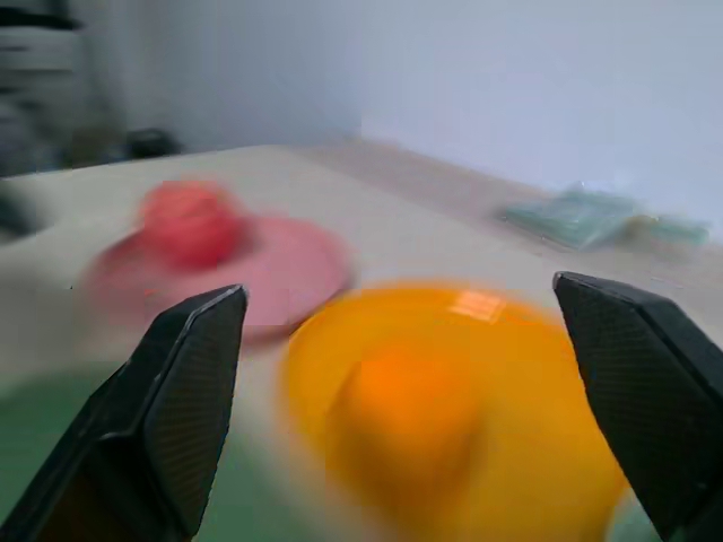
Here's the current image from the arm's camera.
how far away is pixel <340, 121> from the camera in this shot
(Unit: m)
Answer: 0.827 metres
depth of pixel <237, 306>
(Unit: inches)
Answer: 3.8 inches
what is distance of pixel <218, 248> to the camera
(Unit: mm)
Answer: 374 millimetres
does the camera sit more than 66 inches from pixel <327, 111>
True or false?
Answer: false
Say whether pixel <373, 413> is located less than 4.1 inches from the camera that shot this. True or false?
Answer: false
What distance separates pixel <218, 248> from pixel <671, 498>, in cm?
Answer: 35.2 centimetres
